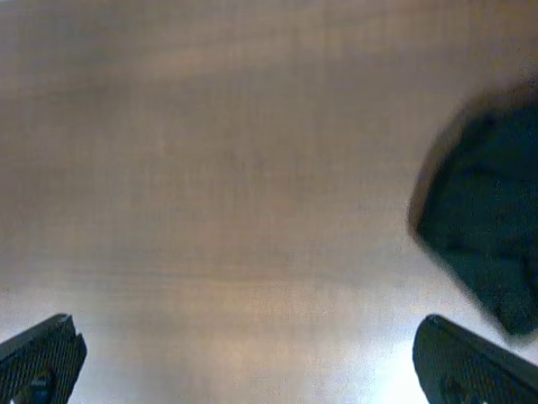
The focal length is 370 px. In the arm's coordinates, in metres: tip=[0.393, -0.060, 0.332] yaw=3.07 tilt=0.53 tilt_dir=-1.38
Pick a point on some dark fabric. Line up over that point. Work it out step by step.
Dark fabric: at (515, 219)
Going straight down, the gripper lands at: (290, 254)
Error right in the image: about 0.221 m
Error up in the image: about 0.041 m
Image right, in the arm's axes = (cos(yaw), sin(yaw)) = (cos(3.07), sin(3.07)) = (-0.997, 0.072)
Image up, in the arm's axes = (-sin(yaw), cos(yaw)) = (-0.072, -0.997)
Move = error right * image right + error up * image up = 0.221 * (-0.997, 0.072) + 0.041 * (-0.072, -0.997) = (-0.223, -0.025) m
New position = tip + move = (0.393, -0.060) + (-0.223, -0.025) = (0.170, -0.085) m
Distance to move = sqrt((-0.223)^2 + (-0.025)^2) = 0.224 m
Lined up already (within 0.02 m)? 0.224 >= 0.02, so no
